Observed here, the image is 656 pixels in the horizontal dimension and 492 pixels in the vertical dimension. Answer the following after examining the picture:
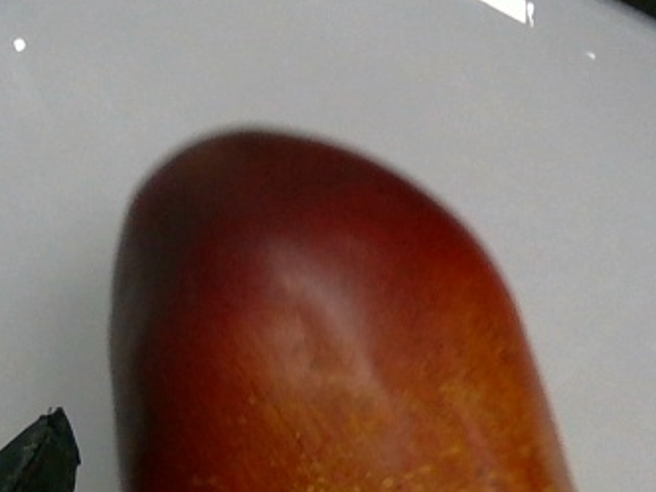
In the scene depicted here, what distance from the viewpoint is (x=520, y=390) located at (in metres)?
0.105

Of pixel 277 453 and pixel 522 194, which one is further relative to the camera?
pixel 522 194

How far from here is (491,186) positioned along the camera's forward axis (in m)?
0.200

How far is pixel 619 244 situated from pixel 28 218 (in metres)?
0.145

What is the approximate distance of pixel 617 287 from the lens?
183 millimetres

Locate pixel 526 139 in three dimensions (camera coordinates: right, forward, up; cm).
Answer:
(5.1, 20.6, 2.8)

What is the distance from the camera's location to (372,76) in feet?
0.720

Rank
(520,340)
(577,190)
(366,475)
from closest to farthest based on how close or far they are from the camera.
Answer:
(366,475)
(520,340)
(577,190)

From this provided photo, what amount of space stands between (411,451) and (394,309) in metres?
0.019

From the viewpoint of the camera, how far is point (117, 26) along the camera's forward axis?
0.233m

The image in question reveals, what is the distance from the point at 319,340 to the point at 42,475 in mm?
36

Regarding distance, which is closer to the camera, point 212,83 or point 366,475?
point 366,475

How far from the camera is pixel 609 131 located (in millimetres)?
205

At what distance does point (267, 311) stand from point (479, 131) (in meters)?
0.123

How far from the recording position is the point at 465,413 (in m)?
0.098

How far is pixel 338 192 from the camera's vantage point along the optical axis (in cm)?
11.7

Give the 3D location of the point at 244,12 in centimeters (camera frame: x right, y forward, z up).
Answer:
(-2.5, 23.5, 7.0)

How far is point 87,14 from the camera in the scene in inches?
9.26

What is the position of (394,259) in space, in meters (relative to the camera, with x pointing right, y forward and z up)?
(0.009, 0.110, -0.002)

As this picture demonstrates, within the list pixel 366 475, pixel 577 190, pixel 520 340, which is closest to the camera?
pixel 366 475

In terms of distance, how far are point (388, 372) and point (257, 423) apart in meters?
0.017

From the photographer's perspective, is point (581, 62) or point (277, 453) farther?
point (581, 62)
